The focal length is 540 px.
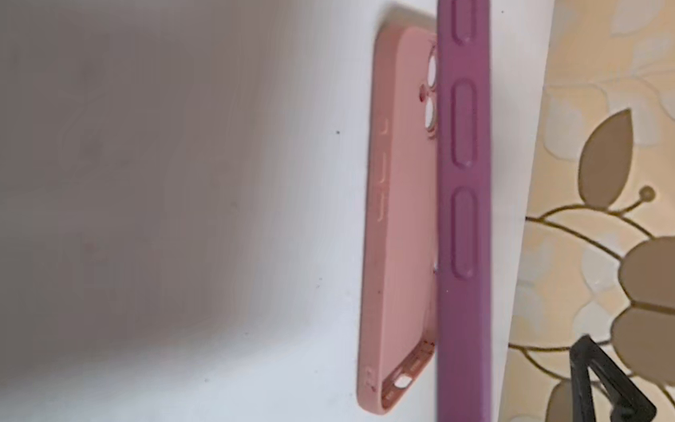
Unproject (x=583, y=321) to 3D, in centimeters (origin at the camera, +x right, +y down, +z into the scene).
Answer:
(27.9, 11.8, 56.2)

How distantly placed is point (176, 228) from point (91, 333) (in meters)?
0.03

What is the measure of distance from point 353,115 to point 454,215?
0.383 feet

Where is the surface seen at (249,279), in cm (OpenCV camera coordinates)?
(-2.1, 1.7, 15.2)

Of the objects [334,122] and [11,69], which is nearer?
[11,69]

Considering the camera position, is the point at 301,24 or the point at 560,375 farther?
the point at 560,375

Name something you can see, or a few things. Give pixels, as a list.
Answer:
- phone case [392, 222]

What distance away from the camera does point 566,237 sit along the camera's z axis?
0.57 m

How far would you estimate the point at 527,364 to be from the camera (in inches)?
23.26

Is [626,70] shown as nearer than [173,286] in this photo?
No

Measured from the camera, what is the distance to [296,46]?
0.15 m

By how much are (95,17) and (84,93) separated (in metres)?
0.01

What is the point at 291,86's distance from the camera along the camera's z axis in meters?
0.16

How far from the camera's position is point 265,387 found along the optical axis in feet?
0.54

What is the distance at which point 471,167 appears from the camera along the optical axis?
77 mm

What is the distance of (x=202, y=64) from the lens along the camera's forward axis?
0.417 feet

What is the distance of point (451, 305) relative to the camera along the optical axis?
0.246ft

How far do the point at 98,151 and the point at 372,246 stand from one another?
0.388 ft
